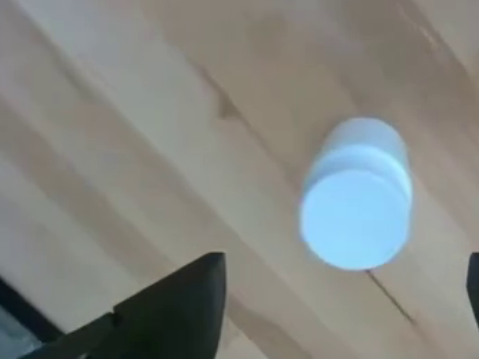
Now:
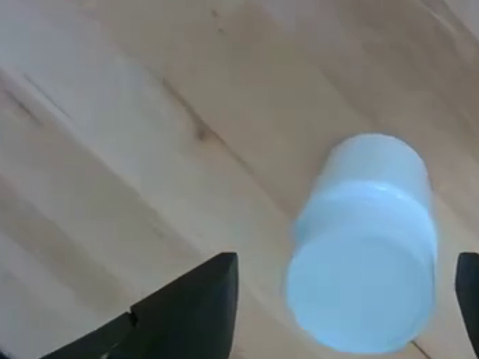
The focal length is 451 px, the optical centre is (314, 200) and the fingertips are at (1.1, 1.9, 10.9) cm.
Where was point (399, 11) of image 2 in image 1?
[389, 22]
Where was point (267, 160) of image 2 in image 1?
[278, 136]
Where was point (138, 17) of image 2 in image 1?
[181, 12]
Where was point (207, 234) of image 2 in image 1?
[224, 196]
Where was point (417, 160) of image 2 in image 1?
[399, 140]
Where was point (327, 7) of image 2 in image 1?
[332, 14]
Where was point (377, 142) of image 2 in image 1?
[367, 123]
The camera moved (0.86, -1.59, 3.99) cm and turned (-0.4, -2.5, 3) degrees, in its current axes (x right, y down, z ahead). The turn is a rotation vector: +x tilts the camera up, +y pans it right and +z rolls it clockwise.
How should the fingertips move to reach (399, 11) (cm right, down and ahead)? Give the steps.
Match in image 1: (389, 22)
Lens distortion: small
Corrected for the turn = (389, 22) rotated by (0.4, 2.5, -3) degrees = (400, 13)
Disparity in y = 13 - 11 = 2 px, too small to triangulate
Depth by eye ~ 14.2 cm
Right of the camera = (x - centre x) * depth / focal length = (399 - 314) * 14.2 / 451 = 2.7 cm
Down from the camera = (y - centre y) * depth / focal length = (11 - 200) * 14.2 / 451 = -6.0 cm
Offset = (right, down, depth) - fingertips = (2.7, -6.0, 14.2) - (1.1, 1.9, 10.9) = (1.6, -7.9, 3.3) cm
Between the fingers? no
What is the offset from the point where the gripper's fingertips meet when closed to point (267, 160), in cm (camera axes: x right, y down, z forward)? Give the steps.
Match in image 1: (278, 136)
Lens distortion: small
Corrected for the turn = (278, 136) rotated by (0.4, 2.5, -3) degrees = (294, 134)
Disparity in x = 294 - 267 = 27 px
Pixels from centre = 294 - 314 = -20 px
Depth = (focal length * move right - pixels from centre * move ahead) / disparity = (451 * 0.86 - (-20) * 3.99) / 27 = (387.86 - (-79.8)) / 27 = 467.66 / 27 = 17.3 cm
Right of the camera = (x - centre x) * depth / focal length = (267 - 314) * 17.3 / 451 = -1.8 cm
Down from the camera = (y - centre y) * depth / focal length = (160 - 200) * 17.3 / 451 = -1.5 cm
Offset = (right, down, depth) - fingertips = (-1.8, -1.5, 17.3) - (1.1, 1.9, 10.9) = (-2.9, -3.4, 6.4) cm
Between the fingers? no
